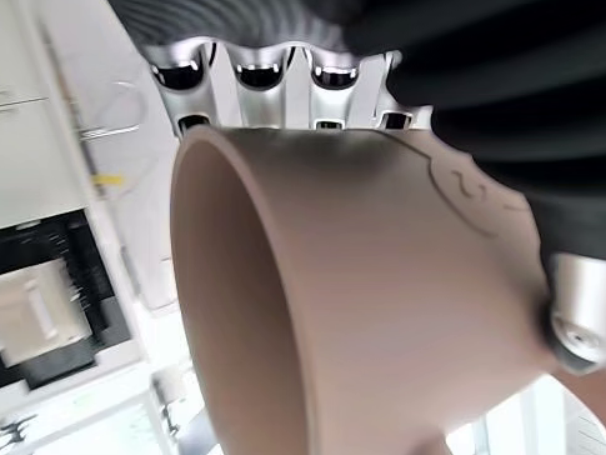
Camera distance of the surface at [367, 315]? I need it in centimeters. about 7.0 cm
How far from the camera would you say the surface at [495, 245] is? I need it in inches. about 3.5 in
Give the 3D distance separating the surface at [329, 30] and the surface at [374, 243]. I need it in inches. about 1.5 in
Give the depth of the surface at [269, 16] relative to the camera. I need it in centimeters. about 6.9 cm
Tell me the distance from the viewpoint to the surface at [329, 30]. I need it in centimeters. about 7.0 cm
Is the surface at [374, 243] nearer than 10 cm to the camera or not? yes
